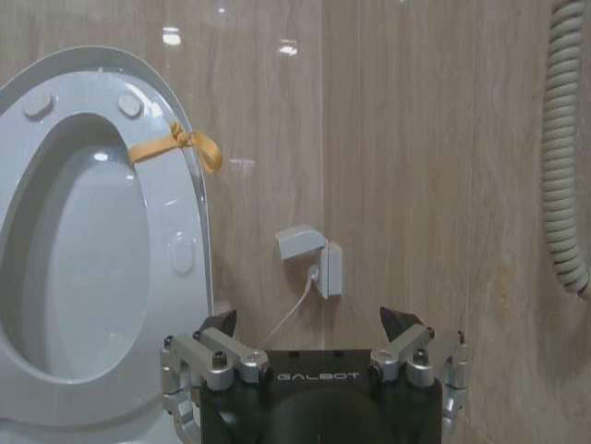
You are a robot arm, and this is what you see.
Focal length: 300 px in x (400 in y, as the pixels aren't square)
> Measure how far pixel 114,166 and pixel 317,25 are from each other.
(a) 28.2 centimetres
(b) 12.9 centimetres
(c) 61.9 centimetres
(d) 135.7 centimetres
c
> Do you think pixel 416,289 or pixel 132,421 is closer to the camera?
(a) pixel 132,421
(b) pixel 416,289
a
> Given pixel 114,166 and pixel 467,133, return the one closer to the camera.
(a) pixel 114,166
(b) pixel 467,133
b
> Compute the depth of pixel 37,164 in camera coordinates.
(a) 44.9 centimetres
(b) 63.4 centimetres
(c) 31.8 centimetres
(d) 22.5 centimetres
a
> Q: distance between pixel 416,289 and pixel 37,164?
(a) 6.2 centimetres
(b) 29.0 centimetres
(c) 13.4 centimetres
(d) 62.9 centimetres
d
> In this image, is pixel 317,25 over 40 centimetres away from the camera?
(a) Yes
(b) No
a
